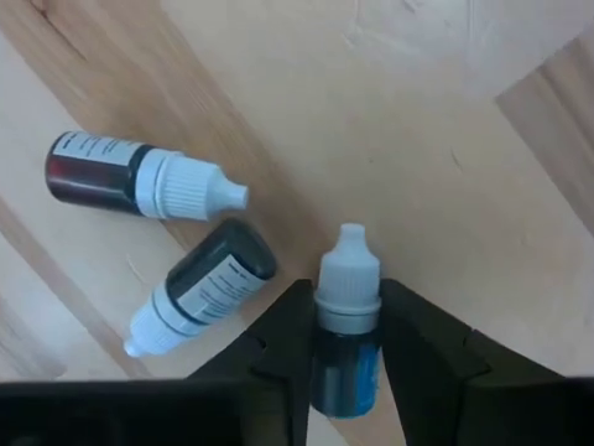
Let's figure out how wide the dark bottle at pixel (222, 273) is. In metres, please. A rough figure will do. Digits only. Answer: 0.02
How long does the white cap at pixel (348, 290) measure from end to end? In metres, please. A rough figure will do. Digits only. Answer: 0.03
How far is the white cap at pixel (348, 290) from me, looking through this camera? In metres, please. A rough figure will do. Digits only. Answer: 0.10
If I'm looking through this camera, how far away is the dark bottle at pixel (222, 273)? In metres, please. A rough figure will do. Digits only. Answer: 0.10
Is the width of the white cap at pixel (348, 290) above 0.03 m? Answer: No.
